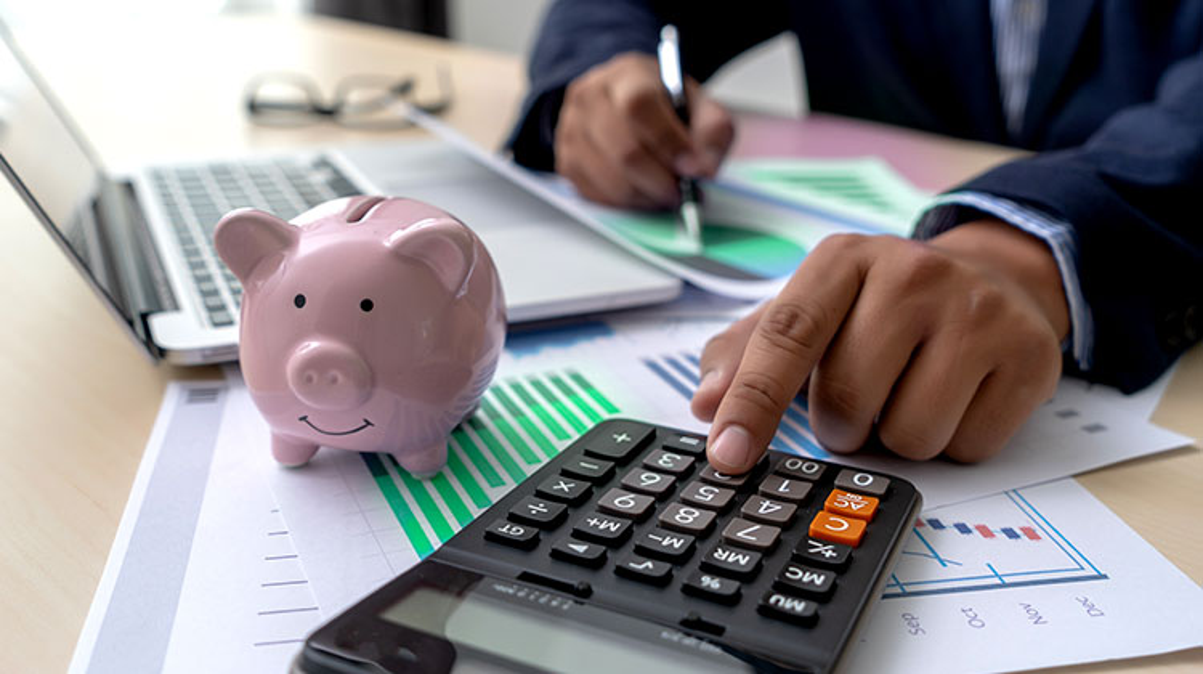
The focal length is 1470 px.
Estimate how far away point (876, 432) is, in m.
0.527
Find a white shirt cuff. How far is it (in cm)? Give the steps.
Pixel: (1033, 227)
Opposite edges: (950, 193), (1093, 320)
Span in the image = sqrt((1093 - 950)^2 + (320 - 193)^2) = 191 px
Physical span: about 7.6 cm
Distance = focal length * physical span / span in the image = 1470 * 7.6 / 191 = 58.5 cm
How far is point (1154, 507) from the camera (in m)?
0.497
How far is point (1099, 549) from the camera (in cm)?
47.6
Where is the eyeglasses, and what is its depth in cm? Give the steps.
Pixel: (345, 101)
Opposite edges: (246, 101), (451, 100)
Span in the image = sqrt((451 - 246)^2 + (101 - 100)^2) = 205 px
Physical span: about 13.9 cm
Distance = focal length * physical span / span in the image = 1470 * 13.9 / 205 = 99.7 cm
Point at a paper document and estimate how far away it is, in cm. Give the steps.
Pixel: (737, 212)
Opposite edges: (414, 121), (910, 222)
Span in the image = sqrt((910 - 414)^2 + (222 - 121)^2) = 506 px
Physical span: about 25.1 cm
Distance = focal length * physical span / span in the image = 1470 * 25.1 / 506 = 72.9 cm
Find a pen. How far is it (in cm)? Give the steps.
Pixel: (684, 114)
Opposite edges: (666, 26), (696, 252)
Span in the image = sqrt((696 - 666)^2 + (252 - 26)^2) = 228 px
Physical span: about 12.3 cm
Distance = focal length * physical span / span in the image = 1470 * 12.3 / 228 = 79.3 cm
